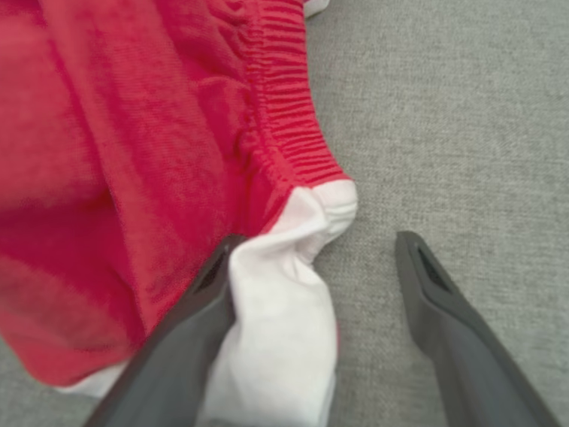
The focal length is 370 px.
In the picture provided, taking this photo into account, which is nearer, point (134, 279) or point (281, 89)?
point (134, 279)

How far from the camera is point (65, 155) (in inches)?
3.04

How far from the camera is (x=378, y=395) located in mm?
85

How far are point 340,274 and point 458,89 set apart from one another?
87mm

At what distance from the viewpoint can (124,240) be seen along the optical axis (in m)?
0.09

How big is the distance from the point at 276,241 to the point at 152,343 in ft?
0.11

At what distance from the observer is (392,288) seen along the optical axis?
9.7 cm

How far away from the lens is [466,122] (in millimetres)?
125

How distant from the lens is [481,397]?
0.06 metres

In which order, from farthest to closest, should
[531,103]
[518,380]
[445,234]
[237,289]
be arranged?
[531,103]
[445,234]
[237,289]
[518,380]

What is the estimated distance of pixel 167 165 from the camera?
8.7cm

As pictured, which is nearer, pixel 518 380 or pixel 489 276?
pixel 518 380

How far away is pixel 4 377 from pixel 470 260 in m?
0.13

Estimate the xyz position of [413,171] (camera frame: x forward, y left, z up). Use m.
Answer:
(0.116, -0.041, 0.013)

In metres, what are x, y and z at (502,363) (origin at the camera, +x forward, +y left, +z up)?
(0.064, -0.039, -0.027)

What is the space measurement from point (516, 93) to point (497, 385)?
0.365 ft

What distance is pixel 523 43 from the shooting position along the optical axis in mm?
146

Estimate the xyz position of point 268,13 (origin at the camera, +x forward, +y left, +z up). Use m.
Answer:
(0.107, 0.005, 0.058)

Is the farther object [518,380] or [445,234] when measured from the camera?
[445,234]

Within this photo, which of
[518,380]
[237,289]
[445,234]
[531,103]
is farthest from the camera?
[531,103]

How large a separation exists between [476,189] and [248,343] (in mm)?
81

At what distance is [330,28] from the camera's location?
0.17m

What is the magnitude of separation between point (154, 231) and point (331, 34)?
0.411ft
